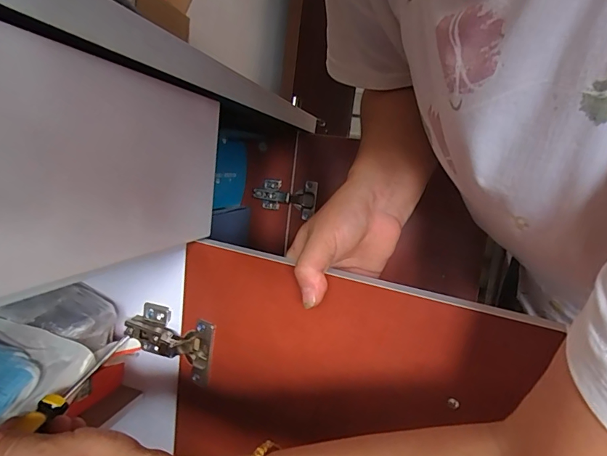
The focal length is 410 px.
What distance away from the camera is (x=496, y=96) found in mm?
177

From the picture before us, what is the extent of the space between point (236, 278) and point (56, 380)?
0.152 meters

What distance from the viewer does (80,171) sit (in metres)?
0.227

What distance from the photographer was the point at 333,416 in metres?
0.296

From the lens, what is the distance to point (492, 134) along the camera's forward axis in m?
0.192

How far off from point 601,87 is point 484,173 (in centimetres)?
7.2

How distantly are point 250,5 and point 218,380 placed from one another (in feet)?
3.154

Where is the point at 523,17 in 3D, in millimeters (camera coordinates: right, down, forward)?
(80, -76, 150)

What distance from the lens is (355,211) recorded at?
304 millimetres

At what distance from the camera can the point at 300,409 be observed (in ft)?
1.023

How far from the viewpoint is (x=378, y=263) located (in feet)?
1.110

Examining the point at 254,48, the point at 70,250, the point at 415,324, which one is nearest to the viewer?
the point at 70,250

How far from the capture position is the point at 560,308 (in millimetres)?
360

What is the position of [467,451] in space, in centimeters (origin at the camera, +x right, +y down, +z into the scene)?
(6.6, 8.9, 16.5)

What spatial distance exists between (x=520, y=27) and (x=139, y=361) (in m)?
0.409

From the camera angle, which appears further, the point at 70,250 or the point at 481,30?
the point at 70,250

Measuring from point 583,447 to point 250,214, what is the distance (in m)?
0.568

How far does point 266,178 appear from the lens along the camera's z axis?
647 millimetres

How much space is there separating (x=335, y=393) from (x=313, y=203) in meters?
0.368

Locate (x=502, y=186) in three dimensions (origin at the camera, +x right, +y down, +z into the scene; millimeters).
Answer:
(97, -20, 201)

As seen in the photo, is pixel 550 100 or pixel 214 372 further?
pixel 214 372

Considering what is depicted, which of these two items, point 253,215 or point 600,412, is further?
point 253,215

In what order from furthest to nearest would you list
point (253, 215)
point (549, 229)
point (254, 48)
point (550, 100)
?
point (254, 48) → point (253, 215) → point (549, 229) → point (550, 100)
